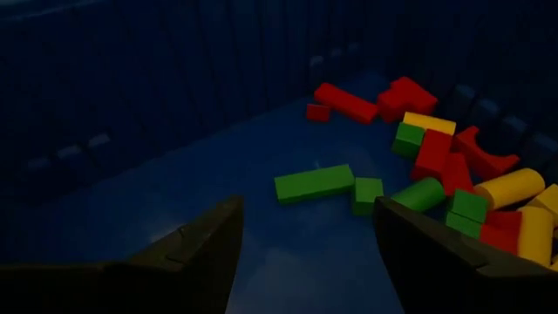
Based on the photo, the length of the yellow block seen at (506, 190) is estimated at 6.4 cm.
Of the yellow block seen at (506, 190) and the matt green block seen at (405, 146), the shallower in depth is the yellow block.
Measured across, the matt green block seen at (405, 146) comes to 3.0 cm.
